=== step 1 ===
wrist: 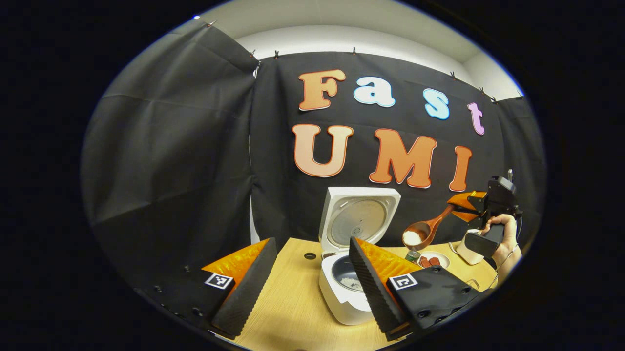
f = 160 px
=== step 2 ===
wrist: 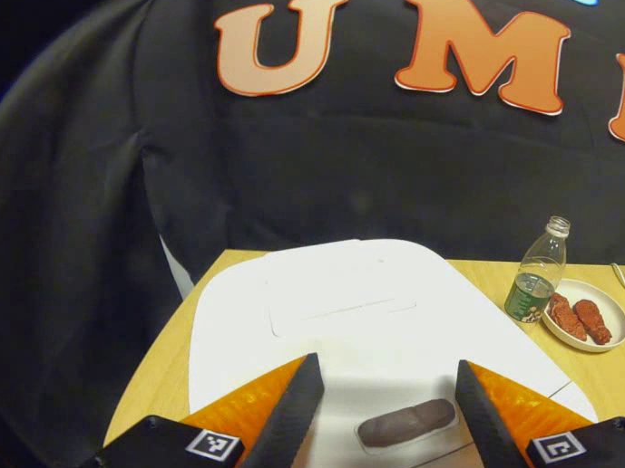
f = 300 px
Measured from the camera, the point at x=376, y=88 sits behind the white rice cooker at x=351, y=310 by 30 cm.
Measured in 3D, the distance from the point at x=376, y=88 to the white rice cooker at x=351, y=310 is 50 cm.
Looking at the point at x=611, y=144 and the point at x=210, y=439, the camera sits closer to the point at x=210, y=439.
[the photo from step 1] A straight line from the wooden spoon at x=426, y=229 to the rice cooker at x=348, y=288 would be 25 cm long.
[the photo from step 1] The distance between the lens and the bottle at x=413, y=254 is 44 cm.
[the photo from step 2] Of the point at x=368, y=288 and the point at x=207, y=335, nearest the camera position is the point at x=207, y=335.
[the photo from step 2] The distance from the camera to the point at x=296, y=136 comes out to 61 cm.
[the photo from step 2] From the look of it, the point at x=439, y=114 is 49 cm from the camera.
